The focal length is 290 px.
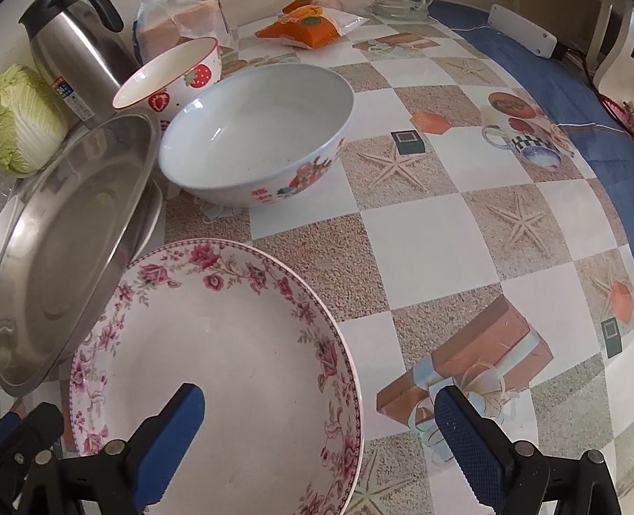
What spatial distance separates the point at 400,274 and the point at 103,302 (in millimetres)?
154

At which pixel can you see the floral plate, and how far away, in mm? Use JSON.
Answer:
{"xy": [227, 395], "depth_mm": 134}

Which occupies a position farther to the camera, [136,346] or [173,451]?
[136,346]

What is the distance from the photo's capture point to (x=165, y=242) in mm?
185

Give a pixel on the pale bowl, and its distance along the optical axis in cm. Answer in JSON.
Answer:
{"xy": [260, 130], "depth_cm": 18.6}

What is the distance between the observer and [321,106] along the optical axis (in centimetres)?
16.8

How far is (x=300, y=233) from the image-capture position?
0.554ft

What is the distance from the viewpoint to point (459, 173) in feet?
0.562

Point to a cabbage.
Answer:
[23, 120]

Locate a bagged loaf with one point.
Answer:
[180, 16]

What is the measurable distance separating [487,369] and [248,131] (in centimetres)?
20.6

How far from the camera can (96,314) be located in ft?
0.364

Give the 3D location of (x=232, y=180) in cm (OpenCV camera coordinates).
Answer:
(-5.4, -5.1, 17.9)

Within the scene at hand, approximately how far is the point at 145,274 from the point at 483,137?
250mm

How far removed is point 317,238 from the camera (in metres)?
0.165

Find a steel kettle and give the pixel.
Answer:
(71, 45)

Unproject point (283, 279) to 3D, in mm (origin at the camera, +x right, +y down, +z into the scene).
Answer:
(-15, 10, 128)

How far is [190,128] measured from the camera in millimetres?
165

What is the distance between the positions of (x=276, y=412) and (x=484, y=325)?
0.116 m

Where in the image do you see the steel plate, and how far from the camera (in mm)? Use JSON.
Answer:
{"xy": [75, 253], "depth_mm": 166}

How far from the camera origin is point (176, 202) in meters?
0.199

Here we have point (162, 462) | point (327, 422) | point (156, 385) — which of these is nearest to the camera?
point (162, 462)

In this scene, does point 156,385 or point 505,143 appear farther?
point 505,143
